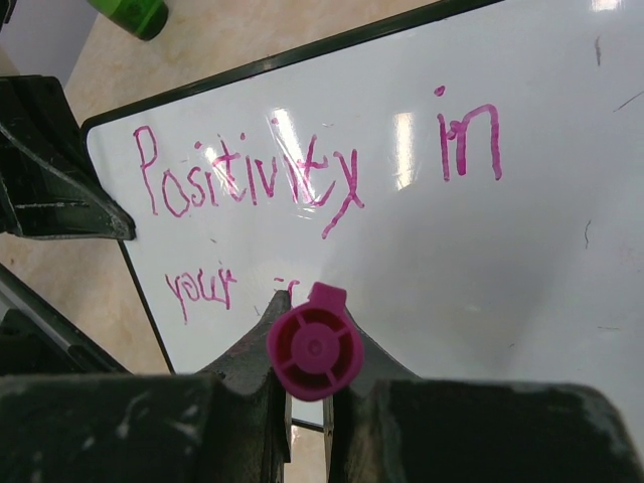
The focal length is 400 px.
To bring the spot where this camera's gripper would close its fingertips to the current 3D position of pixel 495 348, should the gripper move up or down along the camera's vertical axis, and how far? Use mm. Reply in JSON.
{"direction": "down", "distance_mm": 24}

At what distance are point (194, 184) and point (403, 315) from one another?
12.9 centimetres

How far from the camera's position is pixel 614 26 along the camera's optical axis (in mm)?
111

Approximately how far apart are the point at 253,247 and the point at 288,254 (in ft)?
0.074

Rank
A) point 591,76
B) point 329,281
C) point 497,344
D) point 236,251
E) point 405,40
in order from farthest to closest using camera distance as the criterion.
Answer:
point 236,251 > point 329,281 > point 497,344 > point 405,40 > point 591,76

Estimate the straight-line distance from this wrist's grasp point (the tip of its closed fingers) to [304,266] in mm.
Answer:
51

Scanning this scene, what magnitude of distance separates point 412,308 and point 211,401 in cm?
15.4

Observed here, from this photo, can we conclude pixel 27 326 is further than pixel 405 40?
Yes

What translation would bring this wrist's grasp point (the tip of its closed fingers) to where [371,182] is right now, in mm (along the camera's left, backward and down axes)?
(-24, -15, -46)

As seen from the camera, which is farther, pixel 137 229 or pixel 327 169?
pixel 137 229

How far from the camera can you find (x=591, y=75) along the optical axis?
0.385 ft

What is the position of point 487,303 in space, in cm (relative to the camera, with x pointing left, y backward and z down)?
(-6.7, -16.0, 2.4)

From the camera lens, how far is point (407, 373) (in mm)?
75

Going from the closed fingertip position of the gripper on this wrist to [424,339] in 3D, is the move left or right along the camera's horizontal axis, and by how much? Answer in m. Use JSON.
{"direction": "right", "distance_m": 0.051}

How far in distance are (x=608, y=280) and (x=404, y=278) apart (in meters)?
0.074

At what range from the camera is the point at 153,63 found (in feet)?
1.665

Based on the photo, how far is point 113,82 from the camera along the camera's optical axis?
54.9 cm

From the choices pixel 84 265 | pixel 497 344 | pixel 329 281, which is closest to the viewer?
pixel 497 344

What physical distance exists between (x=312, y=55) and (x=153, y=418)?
0.153 metres

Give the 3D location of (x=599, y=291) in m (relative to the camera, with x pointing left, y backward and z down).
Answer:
(-0.098, -0.138, 0.016)

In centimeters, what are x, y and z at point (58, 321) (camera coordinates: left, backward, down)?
(31.5, -46.7, 9.2)

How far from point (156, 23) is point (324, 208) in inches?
19.01

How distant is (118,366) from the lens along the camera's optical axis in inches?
15.50

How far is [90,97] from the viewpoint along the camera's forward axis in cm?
57.3

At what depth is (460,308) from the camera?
6.56 inches

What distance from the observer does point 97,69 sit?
0.585 m

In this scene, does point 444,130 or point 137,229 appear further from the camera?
point 137,229
